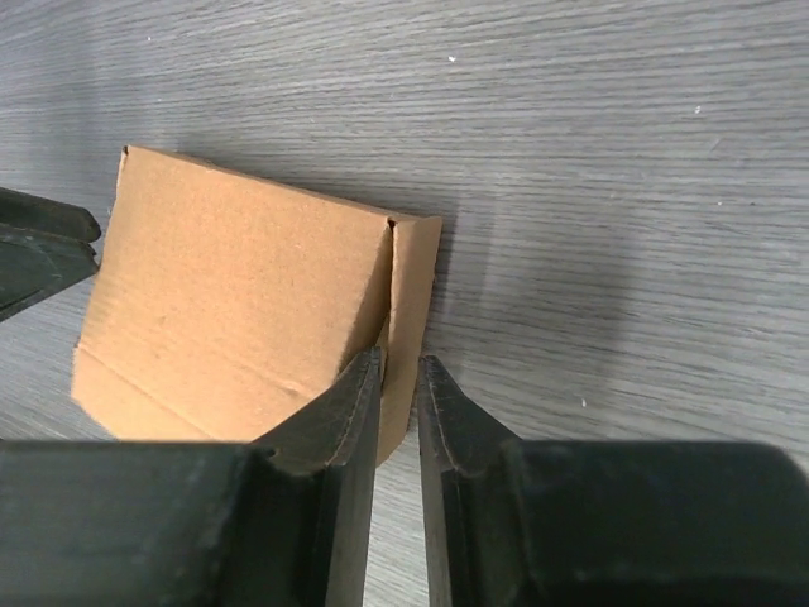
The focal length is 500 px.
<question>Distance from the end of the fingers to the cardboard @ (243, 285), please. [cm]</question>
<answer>5.4 centimetres.</answer>
